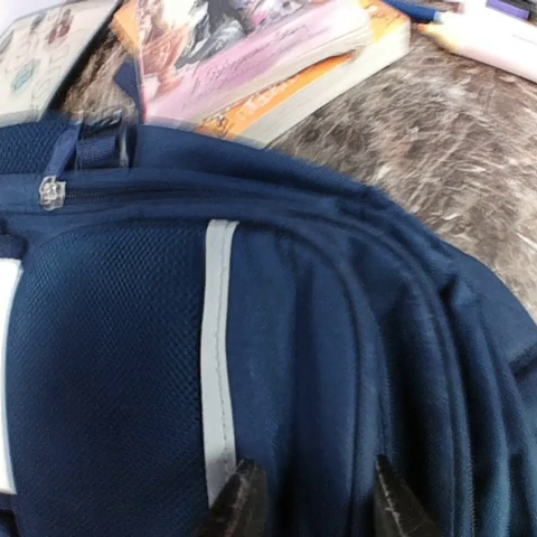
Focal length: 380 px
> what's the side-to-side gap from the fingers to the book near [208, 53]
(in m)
0.057 m left or so.
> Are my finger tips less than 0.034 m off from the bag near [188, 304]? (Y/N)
N
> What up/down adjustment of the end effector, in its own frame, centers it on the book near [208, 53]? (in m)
It's 0.122 m up.
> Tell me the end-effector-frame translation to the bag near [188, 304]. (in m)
Shift 0.039 m left, 0.031 m up and 0.038 m forward.
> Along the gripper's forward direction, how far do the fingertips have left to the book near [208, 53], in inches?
I'd say 6.2 in.
